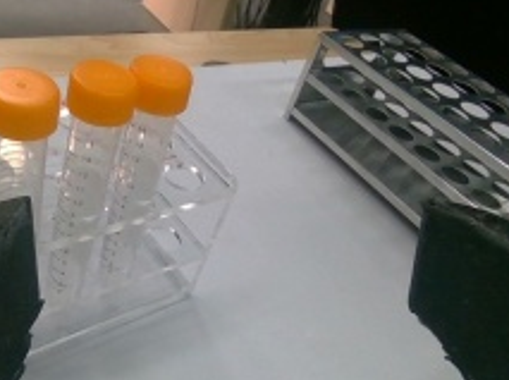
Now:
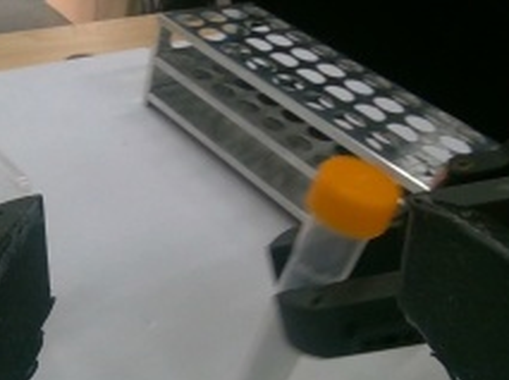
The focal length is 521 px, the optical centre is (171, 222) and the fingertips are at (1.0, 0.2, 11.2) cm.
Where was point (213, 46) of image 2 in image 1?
[377, 70]
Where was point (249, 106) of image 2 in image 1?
[402, 132]
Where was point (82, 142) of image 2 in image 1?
[229, 148]
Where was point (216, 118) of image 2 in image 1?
[362, 139]
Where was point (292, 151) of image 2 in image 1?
[447, 182]
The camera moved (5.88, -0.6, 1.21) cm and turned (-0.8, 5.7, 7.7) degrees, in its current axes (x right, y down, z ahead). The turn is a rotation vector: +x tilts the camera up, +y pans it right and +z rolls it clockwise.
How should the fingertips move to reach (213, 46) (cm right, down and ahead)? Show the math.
In image 1: (377, 70)
Lens distortion: small
Without the rotation = (377, 70) rotated by (0.8, -5.7, -7.7) degrees = (298, 45)
Parallax in x = 298 − 213 = 85 px
Pixels from centre = 298 − 171 = 127 px
Depth = (focal length × move right − pixels from centre × move ahead) ÷ parallax = (521 × 5.88 − 127 × 1.21) ÷ 85 = (3063.48 − 153.67) ÷ 85 = 2909.81 ÷ 85 = 34.2 cm
Right of the camera = (x − centre x) × depth ÷ focal length = (213 − 171) × 34.2 ÷ 521 = 2.8 cm
Down from the camera = (y − centre y) × depth ÷ focal length = (46 − 222) × 34.2 ÷ 521 = -11.6 cm
From the fingertips = (right, down, depth) − fingertips = (2.8, -11.6, 34.2) − (1.0, 0.2, 11.2) = (1.8, -11.8, 23.0) cm
Between the fingers? no
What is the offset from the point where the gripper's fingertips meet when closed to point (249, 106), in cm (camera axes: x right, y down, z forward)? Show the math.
In image 1: (402, 132)
Lens distortion: small
Without the rotation = (402, 132) rotated by (0.8, -5.7, -7.7) degrees = (329, 102)
Parallax in x = 329 − 249 = 80 px
Pixels from centre = 329 − 171 = 158 px
Depth = (focal length × move right − pixels from centre × move ahead) ÷ parallax = (521 × 5.88 − 158 × 1.21) ÷ 80 = (3063.48 − 191.18) ÷ 80 = 2872.3 ÷ 80 = 35.9 cm
Right of the camera = (x − centre x) × depth ÷ focal length = (249 − 171) × 35.9 ÷ 521 = 5.4 cm
Down from the camera = (y − centre y) × depth ÷ focal length = (106 − 222) × 35.9 ÷ 521 = -8.0 cm
From the fingertips = (right, down, depth) − fingertips = (5.4, -8.0, 35.9) − (1.0, 0.2, 11.2) = (4.4, -8.2, 24.7) cm
Between the fingers? no
